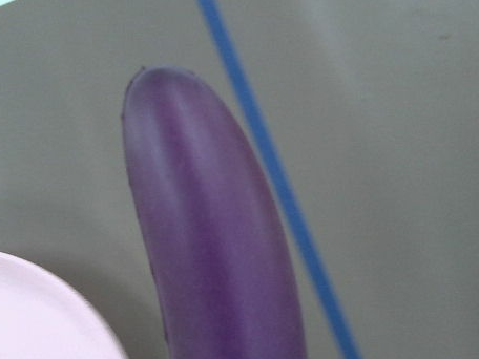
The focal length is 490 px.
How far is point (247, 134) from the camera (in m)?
0.290
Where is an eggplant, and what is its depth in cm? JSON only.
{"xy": [213, 235], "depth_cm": 12.1}
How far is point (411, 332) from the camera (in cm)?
28.0
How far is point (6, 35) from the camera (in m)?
0.308
